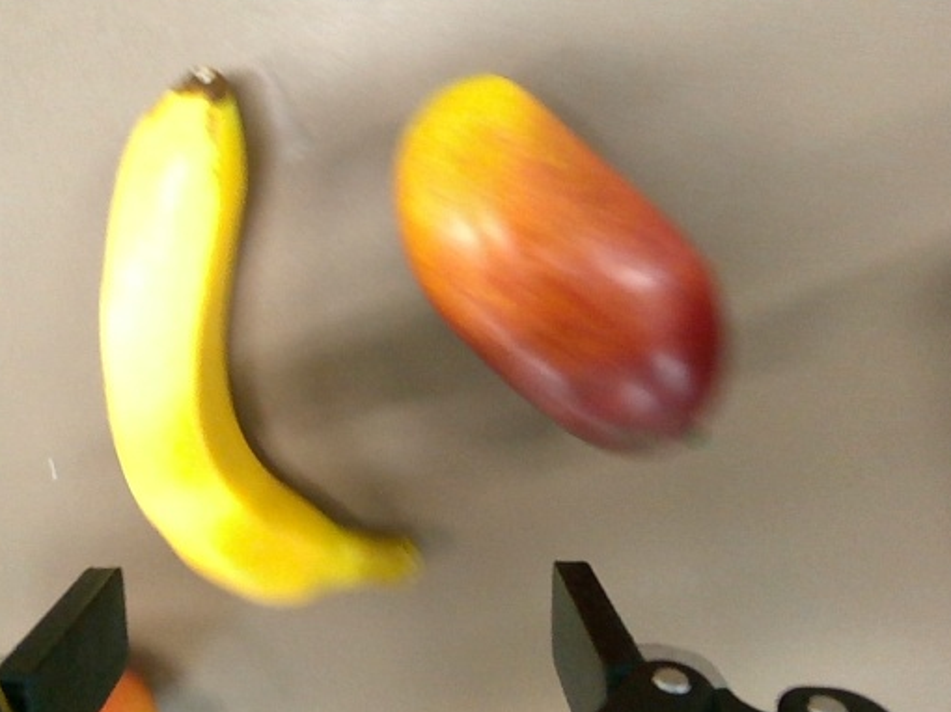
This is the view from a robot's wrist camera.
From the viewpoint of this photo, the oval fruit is 18.1 cm away.
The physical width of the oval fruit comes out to 5.9 cm.
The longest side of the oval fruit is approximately 11.2 cm.
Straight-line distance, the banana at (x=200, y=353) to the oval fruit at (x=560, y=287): 11.4 cm.
